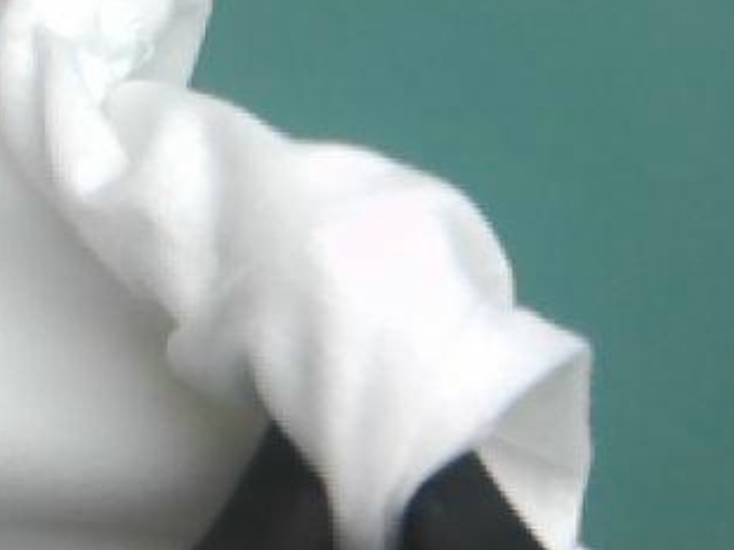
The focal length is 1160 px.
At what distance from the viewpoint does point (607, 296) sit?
0.722 ft

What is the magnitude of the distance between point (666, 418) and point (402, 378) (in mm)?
123

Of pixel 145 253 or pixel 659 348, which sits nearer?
pixel 145 253

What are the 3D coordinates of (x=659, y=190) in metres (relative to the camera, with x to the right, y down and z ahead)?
(0.059, -0.017, 0.234)

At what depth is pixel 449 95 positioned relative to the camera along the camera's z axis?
0.226 metres

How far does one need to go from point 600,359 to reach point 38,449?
11.2cm

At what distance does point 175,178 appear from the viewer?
130 millimetres

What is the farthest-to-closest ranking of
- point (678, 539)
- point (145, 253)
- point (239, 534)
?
1. point (678, 539)
2. point (145, 253)
3. point (239, 534)

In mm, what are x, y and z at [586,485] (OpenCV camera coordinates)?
(37, 36, 203)

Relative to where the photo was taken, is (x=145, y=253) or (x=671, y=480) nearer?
(x=145, y=253)

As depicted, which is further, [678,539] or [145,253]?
[678,539]

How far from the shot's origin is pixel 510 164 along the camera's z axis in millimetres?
225

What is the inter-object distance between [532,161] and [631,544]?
0.238 feet

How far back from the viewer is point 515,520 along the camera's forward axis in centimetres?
9.6

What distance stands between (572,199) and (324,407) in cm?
13.4

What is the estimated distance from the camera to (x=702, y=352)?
22.2 cm

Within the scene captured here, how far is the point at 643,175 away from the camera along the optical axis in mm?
234

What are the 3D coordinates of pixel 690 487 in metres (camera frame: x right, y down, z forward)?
(0.057, 0.037, 0.210)

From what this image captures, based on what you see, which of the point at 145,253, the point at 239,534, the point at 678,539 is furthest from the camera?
the point at 678,539

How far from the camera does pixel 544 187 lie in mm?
225

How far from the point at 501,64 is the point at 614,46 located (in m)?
0.029

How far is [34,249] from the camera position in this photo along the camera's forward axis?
0.463 ft
